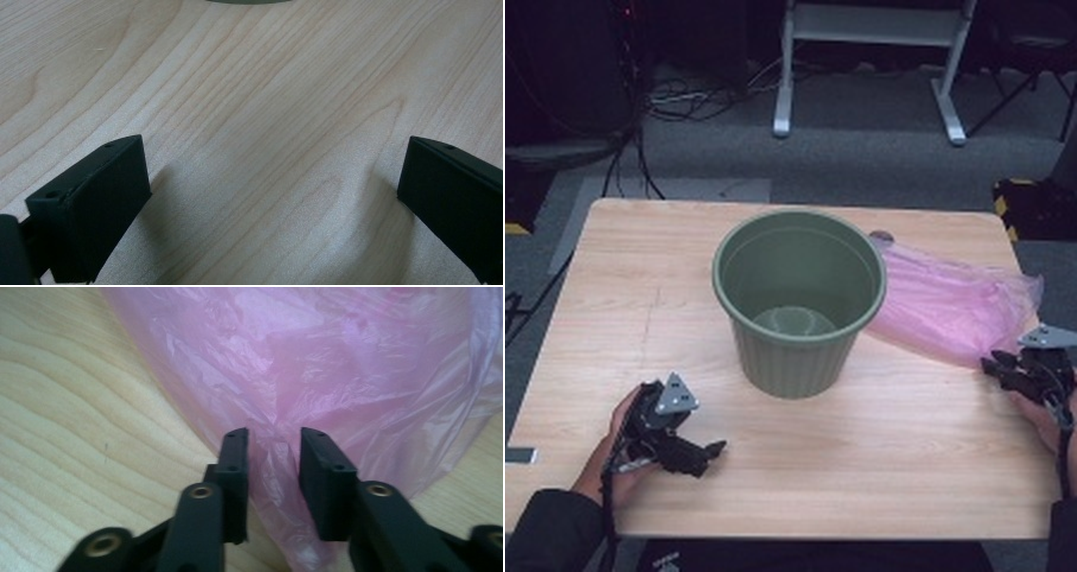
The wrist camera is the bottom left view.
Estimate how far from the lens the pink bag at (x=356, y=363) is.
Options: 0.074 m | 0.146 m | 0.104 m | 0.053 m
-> 0.146 m
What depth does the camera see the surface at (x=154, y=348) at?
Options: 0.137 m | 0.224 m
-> 0.137 m
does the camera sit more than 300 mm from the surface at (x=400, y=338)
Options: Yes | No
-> No
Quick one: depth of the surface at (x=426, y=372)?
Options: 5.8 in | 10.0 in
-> 5.8 in
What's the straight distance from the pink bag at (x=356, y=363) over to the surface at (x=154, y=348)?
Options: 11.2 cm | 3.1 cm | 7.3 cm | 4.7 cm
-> 11.2 cm
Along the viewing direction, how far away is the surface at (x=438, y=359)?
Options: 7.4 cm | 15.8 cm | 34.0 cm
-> 15.8 cm
